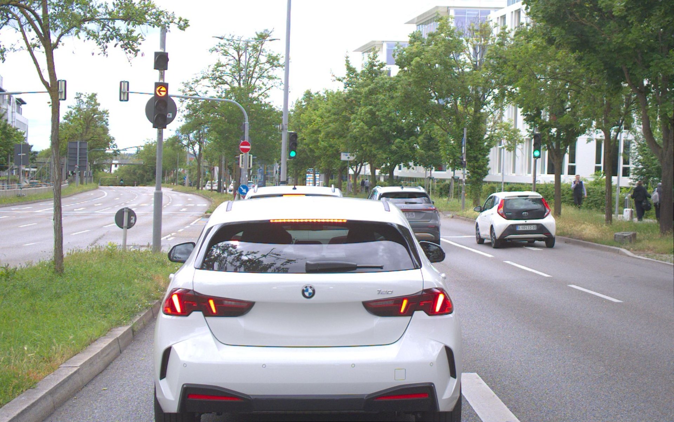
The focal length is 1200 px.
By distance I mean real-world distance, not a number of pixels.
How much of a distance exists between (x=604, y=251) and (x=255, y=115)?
39.7 meters

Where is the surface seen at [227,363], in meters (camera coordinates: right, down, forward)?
(-0.58, 0.84, 6.46)

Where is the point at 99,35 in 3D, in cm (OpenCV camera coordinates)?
(-320, -232, 1639)

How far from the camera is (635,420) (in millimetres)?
8121

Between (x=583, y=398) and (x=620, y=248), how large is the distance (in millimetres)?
20654

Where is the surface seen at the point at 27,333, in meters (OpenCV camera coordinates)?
(-2.73, 1.11, 10.67)

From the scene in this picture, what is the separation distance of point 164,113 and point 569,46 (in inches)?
585

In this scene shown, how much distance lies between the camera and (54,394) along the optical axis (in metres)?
8.17

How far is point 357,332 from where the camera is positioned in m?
6.51

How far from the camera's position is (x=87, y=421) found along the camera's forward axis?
7.87 meters

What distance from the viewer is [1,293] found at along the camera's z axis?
13946mm

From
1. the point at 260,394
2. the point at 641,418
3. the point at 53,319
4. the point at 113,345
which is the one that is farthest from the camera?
the point at 53,319

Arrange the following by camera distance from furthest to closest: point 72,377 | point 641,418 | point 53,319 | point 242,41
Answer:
point 242,41 > point 53,319 > point 72,377 > point 641,418

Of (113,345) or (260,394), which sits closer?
(260,394)

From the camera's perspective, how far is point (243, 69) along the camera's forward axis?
250 feet

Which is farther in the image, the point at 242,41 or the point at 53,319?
the point at 242,41

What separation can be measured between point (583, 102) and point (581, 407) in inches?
1310

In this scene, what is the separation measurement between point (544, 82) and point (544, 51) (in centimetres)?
102

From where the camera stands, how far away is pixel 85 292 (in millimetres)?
14334

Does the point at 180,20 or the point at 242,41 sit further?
the point at 242,41

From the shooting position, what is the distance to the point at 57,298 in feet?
45.2

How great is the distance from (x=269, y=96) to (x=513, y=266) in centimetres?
4309

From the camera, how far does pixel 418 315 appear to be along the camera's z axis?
651 centimetres
